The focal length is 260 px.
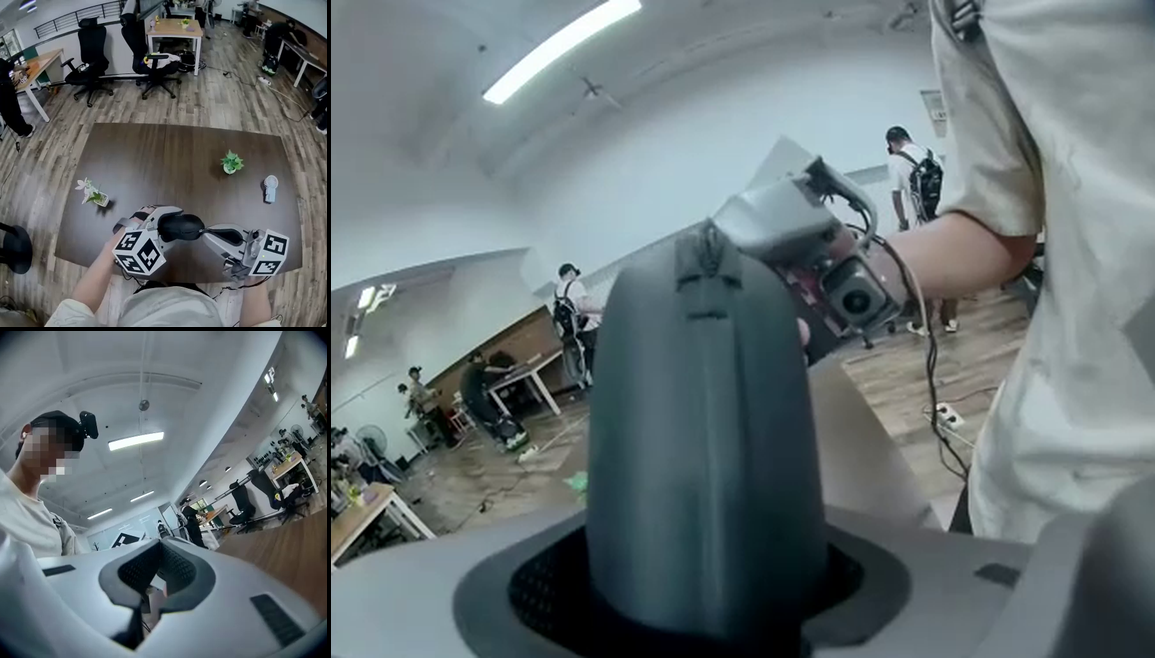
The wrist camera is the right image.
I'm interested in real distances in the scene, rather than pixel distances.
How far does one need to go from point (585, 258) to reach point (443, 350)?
12.685ft

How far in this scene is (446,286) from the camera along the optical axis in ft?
9.152

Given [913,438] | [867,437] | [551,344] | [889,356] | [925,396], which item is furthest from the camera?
[551,344]

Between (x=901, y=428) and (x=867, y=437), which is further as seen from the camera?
(x=901, y=428)

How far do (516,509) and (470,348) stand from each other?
3700mm

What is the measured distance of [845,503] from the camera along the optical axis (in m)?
0.326

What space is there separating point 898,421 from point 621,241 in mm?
3097

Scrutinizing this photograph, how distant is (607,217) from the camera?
2716mm

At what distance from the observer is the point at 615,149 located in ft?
8.148

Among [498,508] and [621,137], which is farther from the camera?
[621,137]

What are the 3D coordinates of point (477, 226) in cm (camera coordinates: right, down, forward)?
(-263.1, -121.6, 187.1)

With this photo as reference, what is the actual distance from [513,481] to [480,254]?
237.5 cm

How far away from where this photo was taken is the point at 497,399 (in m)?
2.860

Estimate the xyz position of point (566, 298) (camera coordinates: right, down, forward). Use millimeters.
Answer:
(-1668, -347, 2199)

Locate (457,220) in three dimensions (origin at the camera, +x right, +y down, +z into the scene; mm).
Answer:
(-2667, -1221, 1624)

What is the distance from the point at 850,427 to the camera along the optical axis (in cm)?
48.0

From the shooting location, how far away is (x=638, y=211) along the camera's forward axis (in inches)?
107.67

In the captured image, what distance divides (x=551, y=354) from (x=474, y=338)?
1797 mm

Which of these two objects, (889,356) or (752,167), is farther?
(752,167)

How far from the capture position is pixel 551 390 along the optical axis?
3.658 meters

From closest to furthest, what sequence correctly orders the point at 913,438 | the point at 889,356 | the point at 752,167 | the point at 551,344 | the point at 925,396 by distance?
the point at 913,438
the point at 925,396
the point at 889,356
the point at 752,167
the point at 551,344

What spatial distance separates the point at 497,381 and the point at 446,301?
6.041 ft

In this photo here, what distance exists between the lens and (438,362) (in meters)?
3.124
